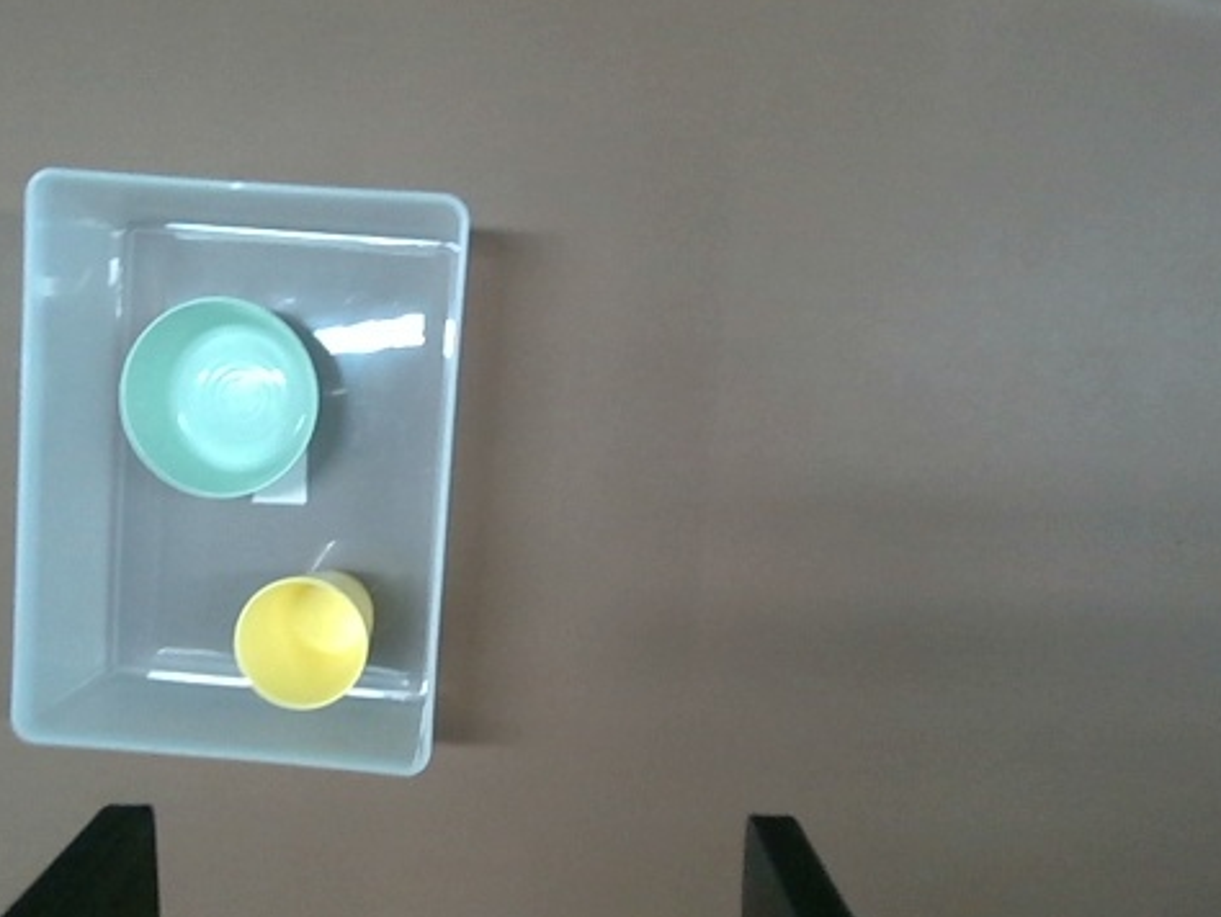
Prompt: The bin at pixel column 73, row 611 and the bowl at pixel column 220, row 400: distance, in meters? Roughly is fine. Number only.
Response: 0.16

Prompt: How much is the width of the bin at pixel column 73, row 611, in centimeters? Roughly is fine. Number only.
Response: 25

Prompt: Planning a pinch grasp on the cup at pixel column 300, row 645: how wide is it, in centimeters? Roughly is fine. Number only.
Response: 8

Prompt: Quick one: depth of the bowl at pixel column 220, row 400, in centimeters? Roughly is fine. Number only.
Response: 65

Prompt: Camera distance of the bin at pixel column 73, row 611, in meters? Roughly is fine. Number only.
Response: 0.62

